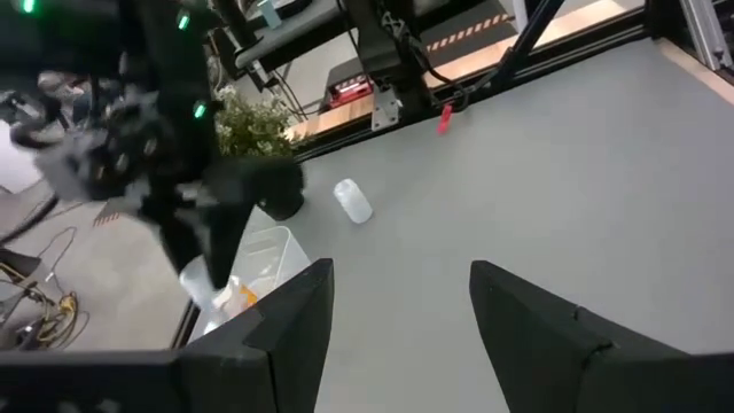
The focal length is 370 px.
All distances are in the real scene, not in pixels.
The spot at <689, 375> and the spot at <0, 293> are 389.8 cm apart.
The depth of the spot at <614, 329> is 6.6 cm.
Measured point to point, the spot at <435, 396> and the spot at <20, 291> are 347.9 cm apart.
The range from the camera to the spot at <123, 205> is 27.5 cm.
